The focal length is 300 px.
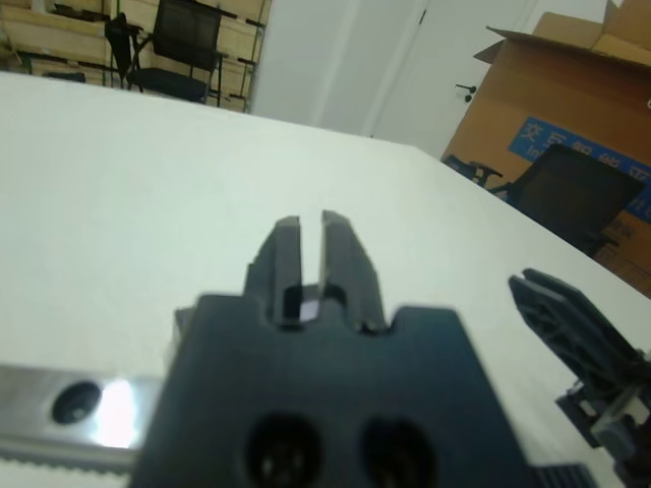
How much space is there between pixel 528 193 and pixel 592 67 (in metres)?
0.768

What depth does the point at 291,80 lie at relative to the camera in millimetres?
2615

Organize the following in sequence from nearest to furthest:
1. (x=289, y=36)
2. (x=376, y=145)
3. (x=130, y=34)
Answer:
(x=376, y=145), (x=130, y=34), (x=289, y=36)

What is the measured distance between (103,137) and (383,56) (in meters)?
2.934

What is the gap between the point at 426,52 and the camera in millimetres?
2512

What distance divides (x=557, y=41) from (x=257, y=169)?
217.5 cm

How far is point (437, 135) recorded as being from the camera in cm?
244.9

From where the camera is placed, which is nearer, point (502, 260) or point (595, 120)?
point (502, 260)

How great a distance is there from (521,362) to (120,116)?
602 mm

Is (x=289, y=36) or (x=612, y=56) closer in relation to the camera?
(x=612, y=56)

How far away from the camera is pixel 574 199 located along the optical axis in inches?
55.59

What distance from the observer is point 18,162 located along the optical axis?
0.290 m

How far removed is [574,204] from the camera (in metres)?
1.411

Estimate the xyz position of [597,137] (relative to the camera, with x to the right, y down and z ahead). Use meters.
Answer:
(1.536, -0.572, 1.551)

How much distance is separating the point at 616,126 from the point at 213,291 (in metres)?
2.158

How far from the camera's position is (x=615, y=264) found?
5.055 feet

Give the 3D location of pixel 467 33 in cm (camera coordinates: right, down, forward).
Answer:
(118.1, -157.4, 219.6)

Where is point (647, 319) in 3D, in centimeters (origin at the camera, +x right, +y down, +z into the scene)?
(49.6, 10.9, 41.8)

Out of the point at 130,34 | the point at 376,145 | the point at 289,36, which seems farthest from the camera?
the point at 289,36

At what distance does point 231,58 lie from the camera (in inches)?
97.37

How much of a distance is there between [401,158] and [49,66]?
258.7 cm

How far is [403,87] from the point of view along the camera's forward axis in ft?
9.016

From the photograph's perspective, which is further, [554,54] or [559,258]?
[554,54]
